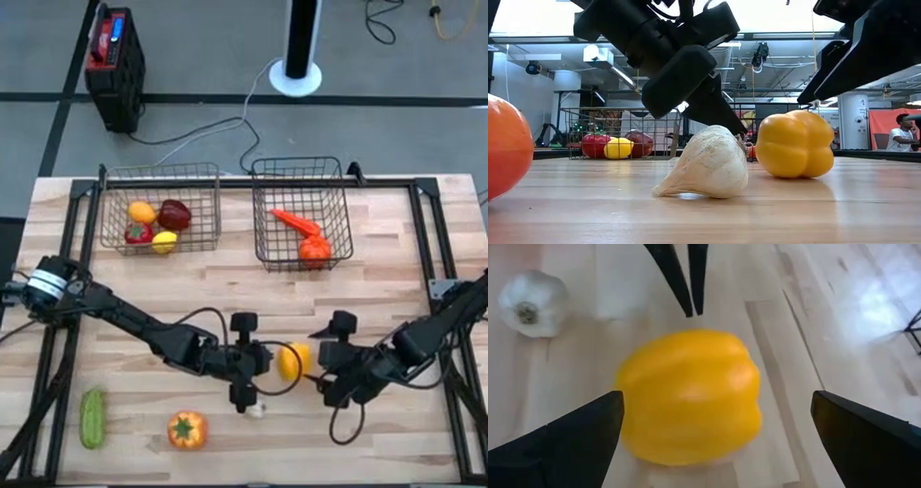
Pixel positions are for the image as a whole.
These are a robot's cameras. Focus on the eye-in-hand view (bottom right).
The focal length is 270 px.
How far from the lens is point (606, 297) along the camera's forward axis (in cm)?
22.9

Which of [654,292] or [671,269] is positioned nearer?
[671,269]

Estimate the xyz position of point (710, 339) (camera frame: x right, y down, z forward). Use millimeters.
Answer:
(3, -14, 147)

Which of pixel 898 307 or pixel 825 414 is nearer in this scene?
pixel 825 414

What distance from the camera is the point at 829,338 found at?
247 mm

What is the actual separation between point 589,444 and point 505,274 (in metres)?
0.22

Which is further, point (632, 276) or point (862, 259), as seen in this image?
point (862, 259)

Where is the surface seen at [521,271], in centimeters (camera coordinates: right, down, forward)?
(-15.9, -8.2, 22.7)

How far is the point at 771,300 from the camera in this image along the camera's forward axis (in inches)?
10.11

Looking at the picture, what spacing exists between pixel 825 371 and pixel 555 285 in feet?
0.72

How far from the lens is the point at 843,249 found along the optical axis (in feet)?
1.01

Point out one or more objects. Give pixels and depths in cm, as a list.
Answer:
- pepper (716,410): 13.1 cm

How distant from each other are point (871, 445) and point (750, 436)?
7.7 centimetres

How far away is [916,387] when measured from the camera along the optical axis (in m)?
0.24

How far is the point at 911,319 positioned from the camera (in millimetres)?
275

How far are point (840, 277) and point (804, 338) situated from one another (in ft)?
0.33

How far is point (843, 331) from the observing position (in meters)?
0.25

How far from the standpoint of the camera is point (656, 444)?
0.14 m
